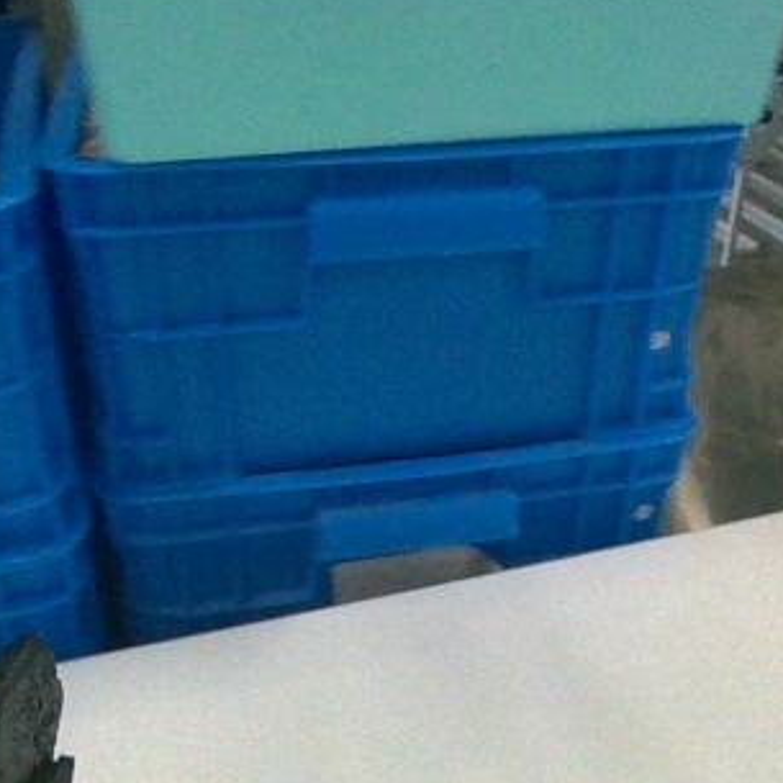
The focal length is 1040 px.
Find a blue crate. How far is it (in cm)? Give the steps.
Location: (363, 306)
Edge pixels: (76, 279), (692, 335)
Span in pixels = sqrt((692 - 76)^2 + (335 - 279)^2) = 619 px
True span ≈ 30.3 cm
Depth = focal length * true span / span in pixels = 1040 * 30.3 / 619 = 50.9 cm
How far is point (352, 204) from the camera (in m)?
0.438
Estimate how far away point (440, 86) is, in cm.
42.6
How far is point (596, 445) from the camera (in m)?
0.540
